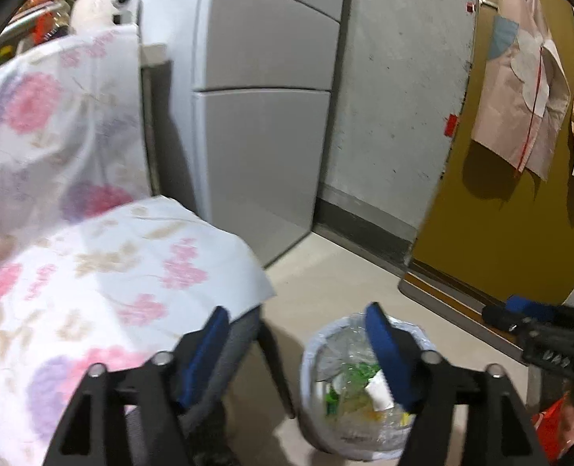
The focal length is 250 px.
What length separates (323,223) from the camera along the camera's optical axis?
3.652ft

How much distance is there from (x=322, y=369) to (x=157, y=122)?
0.673m

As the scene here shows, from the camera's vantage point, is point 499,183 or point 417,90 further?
point 417,90

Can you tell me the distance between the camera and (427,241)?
0.783 metres

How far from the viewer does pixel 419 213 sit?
81.8 cm

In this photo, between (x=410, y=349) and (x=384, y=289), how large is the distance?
850 millimetres

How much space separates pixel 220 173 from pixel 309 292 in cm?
49.5

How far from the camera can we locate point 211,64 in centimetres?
37.4

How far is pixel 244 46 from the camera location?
0.401 m

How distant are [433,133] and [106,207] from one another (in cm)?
90.9

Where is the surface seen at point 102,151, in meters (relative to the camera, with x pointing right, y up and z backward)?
(-0.309, 0.143, -0.307)

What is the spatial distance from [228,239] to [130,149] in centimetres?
27.4

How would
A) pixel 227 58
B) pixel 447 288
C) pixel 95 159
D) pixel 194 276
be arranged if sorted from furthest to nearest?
pixel 447 288 → pixel 227 58 → pixel 95 159 → pixel 194 276

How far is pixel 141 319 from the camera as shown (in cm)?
17.1

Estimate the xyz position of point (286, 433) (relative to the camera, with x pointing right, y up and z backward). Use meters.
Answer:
(-0.006, -0.475, -0.439)

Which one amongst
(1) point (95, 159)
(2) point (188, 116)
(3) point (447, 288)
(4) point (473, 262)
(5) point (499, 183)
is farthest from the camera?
(3) point (447, 288)

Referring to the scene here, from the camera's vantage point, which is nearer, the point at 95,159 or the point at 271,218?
the point at 95,159

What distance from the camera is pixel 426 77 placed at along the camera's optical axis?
58.1 cm

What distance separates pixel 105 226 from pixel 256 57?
0.452 metres

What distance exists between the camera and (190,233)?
0.871 ft

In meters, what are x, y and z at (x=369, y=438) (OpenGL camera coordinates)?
(0.122, -0.306, -0.256)

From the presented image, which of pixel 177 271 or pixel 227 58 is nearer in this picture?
pixel 177 271

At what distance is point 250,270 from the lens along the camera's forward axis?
0.764 ft
